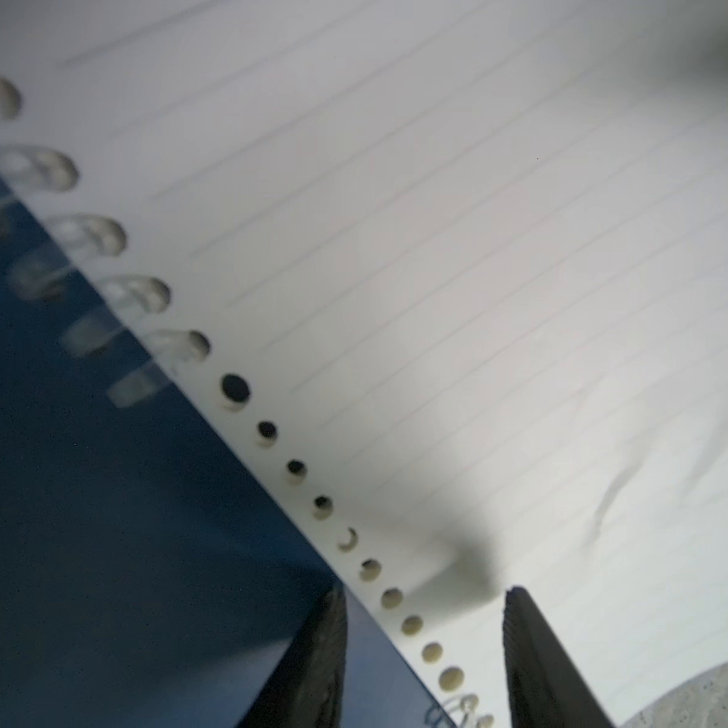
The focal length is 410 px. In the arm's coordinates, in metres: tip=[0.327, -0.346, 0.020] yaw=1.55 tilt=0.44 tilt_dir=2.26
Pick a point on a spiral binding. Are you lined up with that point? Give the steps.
Spiral binding: pixel (61, 169)
Where the gripper would land: (414, 575)
Offset right in the image ≈ -0.060 m
Offset up in the image ≈ 0.085 m
Image right, in the arm's axes = (cos(yaw), sin(yaw)) = (cos(1.55), sin(1.55)) = (0.021, 1.000)
Image up, in the arm's axes = (-sin(yaw), cos(yaw)) = (-1.000, 0.021)
Move = offset right × image right + offset up × image up = -0.060 × (0.021, 1.000) + 0.085 × (-1.000, 0.021) = (-0.086, -0.058) m
Goal = tip + move = (0.327, -0.346) + (-0.086, -0.058) = (0.241, -0.404) m
Distance to move = √((-0.086)² + (-0.058)²) = 0.104 m
Lined up (within 0.02 m)? 0.104 ≥ 0.02, so no
